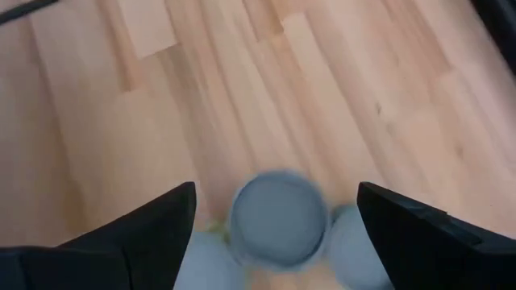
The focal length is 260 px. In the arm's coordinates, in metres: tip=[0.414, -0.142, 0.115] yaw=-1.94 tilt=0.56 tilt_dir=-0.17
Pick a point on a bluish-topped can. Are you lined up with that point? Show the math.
Bluish-topped can: at (277, 217)
Where the gripper would land: (283, 193)
Error right in the image ≈ -0.004 m
Error up in the image ≈ -0.015 m
Image right, in the arm's axes = (cos(yaw), sin(yaw)) = (cos(-1.94), sin(-1.94)) = (-0.361, -0.933)
Image up, in the arm's axes = (-sin(yaw), cos(yaw)) = (0.933, -0.361)
Move = error right × image right + error up × image up = -0.004 × (-0.361, -0.933) + (-0.015) × (0.933, -0.361) = (-0.013, 0.009) m
Goal = tip + move = (0.414, -0.142) + (-0.013, 0.009) = (0.401, -0.133) m
Length of the move = √((-0.013)² + 0.009²) = 0.016 m
Lined up (within 0.02 m)? 0.016 < 0.02, so yes
